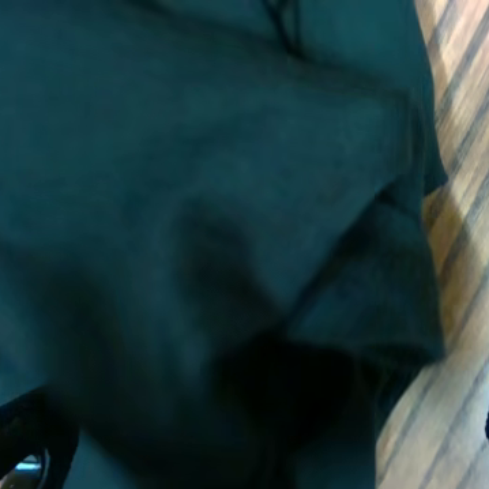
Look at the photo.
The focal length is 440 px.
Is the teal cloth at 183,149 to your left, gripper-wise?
yes
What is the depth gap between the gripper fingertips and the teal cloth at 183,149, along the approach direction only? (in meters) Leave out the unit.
0.052
